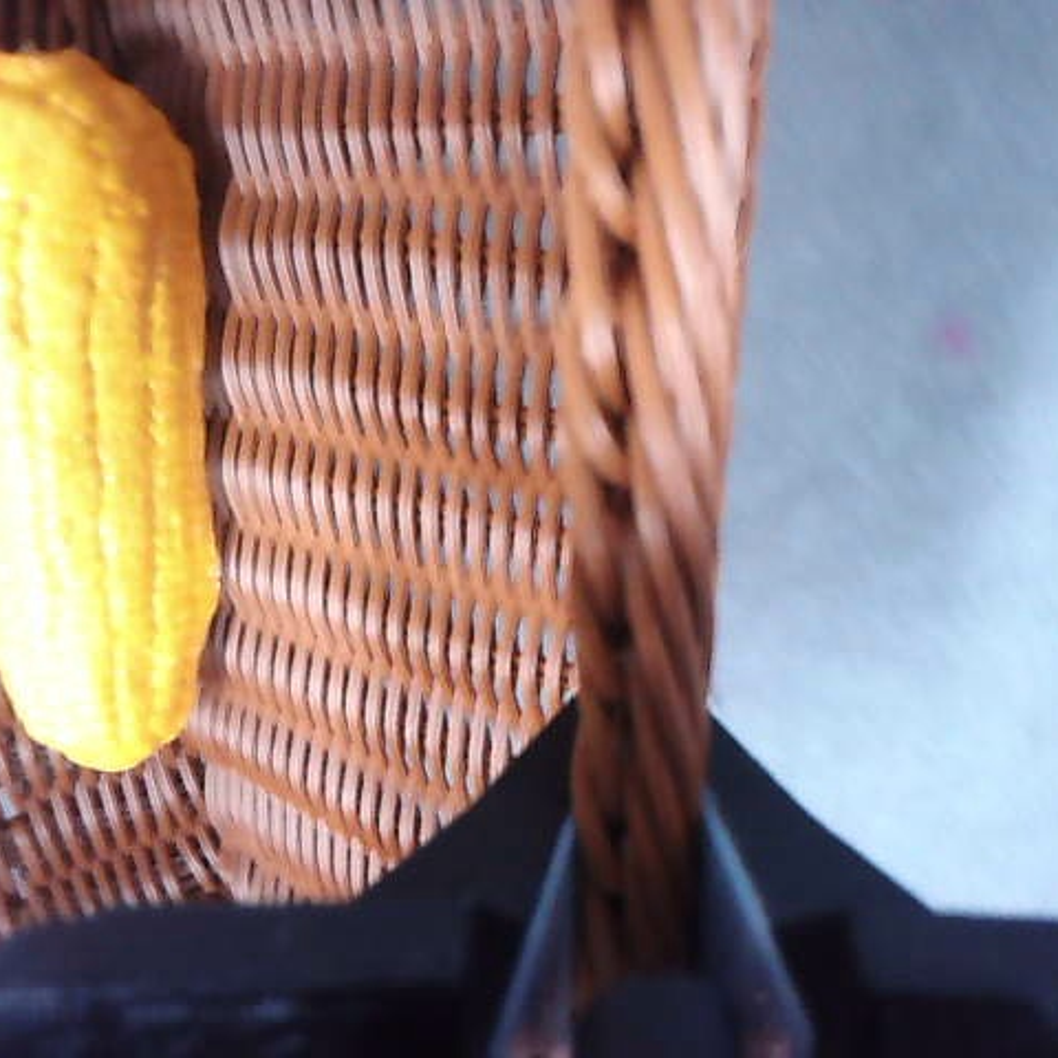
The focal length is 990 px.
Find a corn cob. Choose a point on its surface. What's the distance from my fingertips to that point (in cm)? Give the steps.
Where the fingertips would meet: at (644, 717), depth ≈ 13.4 cm
Corn cob: at (76, 397), depth ≈ 18.3 cm
Forward = object depth - fingertip depth = 18.3 - 13.4 = 4.9 cm
Right of the fingertips ≈ -10.4 cm
Down from the fingertips ≈ -4.9 cm
Total distance = sqrt(forward^2 + right^2 + down^2) = sqrt(4.9^2 + (-10.4)^2 + (-4.9)^2) = 12.5 cm
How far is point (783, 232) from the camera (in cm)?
29.6
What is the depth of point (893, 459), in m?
0.306
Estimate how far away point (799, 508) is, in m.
0.311
